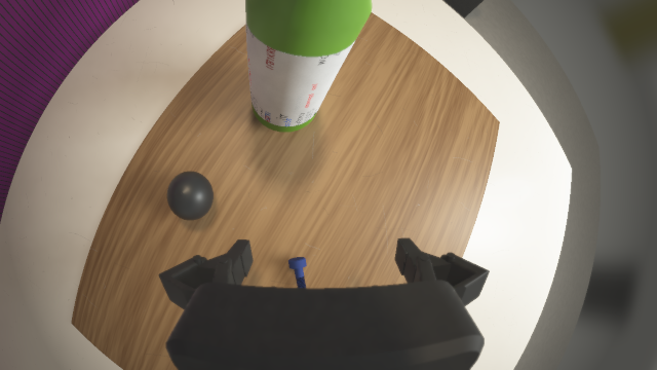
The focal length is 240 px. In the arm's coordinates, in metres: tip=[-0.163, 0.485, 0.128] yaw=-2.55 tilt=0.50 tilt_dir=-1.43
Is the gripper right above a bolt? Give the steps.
Bolt: at (298, 268)
Going straight down, the gripper lands at: (302, 238)
Gap right in the image ≈ -0.006 m
Gap up in the image ≈ -0.025 m
Image right, in the arm's axes = (cos(yaw), sin(yaw)) = (cos(-2.55), sin(-2.55)) = (-0.830, -0.558)
Image up, in the arm's axes = (-sin(yaw), cos(yaw)) = (0.558, -0.830)
Move = gap right × image right + gap up × image up = -0.006 × (-0.830, -0.558) + (-0.025) × (0.558, -0.830) = (-0.009, 0.024) m
Goal = tip + move = (-0.163, 0.485) + (-0.009, 0.024) = (-0.172, 0.509) m
Distance to move = √((-0.009)² + 0.024²) = 0.026 m
Lined up (within 0.02 m)? 0.026 ≥ 0.02, so no
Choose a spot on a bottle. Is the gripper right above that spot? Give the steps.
Bottle: at (298, 54)
Going straight down, the gripper lands at: (302, 238)
Gap right in the image ≈ -0.020 m
Gap up in the image ≈ 0.098 m
Image right, in the arm's axes = (cos(yaw), sin(yaw)) = (cos(-2.55), sin(-2.55)) = (-0.830, -0.558)
Image up, in the arm's axes = (-sin(yaw), cos(yaw)) = (0.558, -0.830)
Move = gap right × image right + gap up × image up = -0.020 × (-0.830, -0.558) + 0.098 × (0.558, -0.830) = (0.071, -0.070) m
Goal = tip + move = (-0.163, 0.485) + (0.071, -0.070) = (-0.092, 0.415) m
Distance to move = √(0.071² + (-0.070)²) = 0.100 m
Lined up (within 0.02 m)? 0.100 ≥ 0.02, so no
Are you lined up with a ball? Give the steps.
Ball: at (190, 195)
Going straight down, the gripper lands at: (302, 238)
Gap right in the image ≈ -0.089 m
Gap up in the image ≈ 0.033 m
Image right, in the arm's axes = (cos(yaw), sin(yaw)) = (cos(-2.55), sin(-2.55)) = (-0.830, -0.558)
Image up, in the arm's axes = (-sin(yaw), cos(yaw)) = (0.558, -0.830)
Move = gap right × image right + gap up × image up = -0.089 × (-0.830, -0.558) + 0.033 × (0.558, -0.830) = (0.092, 0.022) m
Goal = tip + move = (-0.163, 0.485) + (0.092, 0.022) = (-0.071, 0.507) m
Distance to move = √(0.092² + 0.022²) = 0.095 m
Lined up (within 0.02 m)? 0.095 ≥ 0.02, so no
